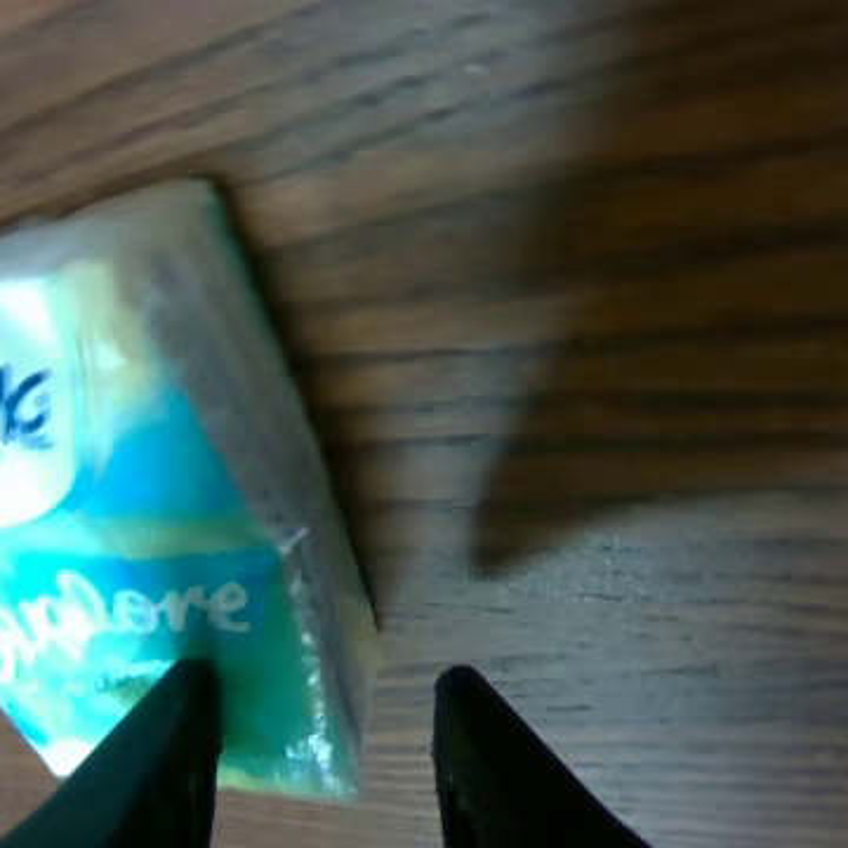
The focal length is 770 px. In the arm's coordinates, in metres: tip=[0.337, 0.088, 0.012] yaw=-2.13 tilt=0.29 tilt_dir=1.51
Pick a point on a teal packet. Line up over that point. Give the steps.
Teal packet: pixel (27, 396)
Going straight down, the gripper lands at: (330, 701)
Offset right in the picture ~ -0.028 m
Offset up in the picture ~ 0.044 m
Picture right, in the arm's axes = (cos(yaw), sin(yaw)) = (cos(-2.13), sin(-2.13)) = (-0.531, -0.848)
Picture up, in the arm's axes = (-sin(yaw), cos(yaw)) = (0.848, -0.531)
Move = offset right * picture right + offset up * picture up = -0.028 * (-0.531, -0.848) + 0.044 * (0.848, -0.531) = (0.052, 0.000) m
New position = tip + move = (0.337, 0.088) + (0.052, 0.000) = (0.389, 0.088) m
Length of the move = sqrt(0.052**2 + 0.000**2) = 0.052 m
Lined up already (within 0.02 m)? 0.052 >= 0.02, so no
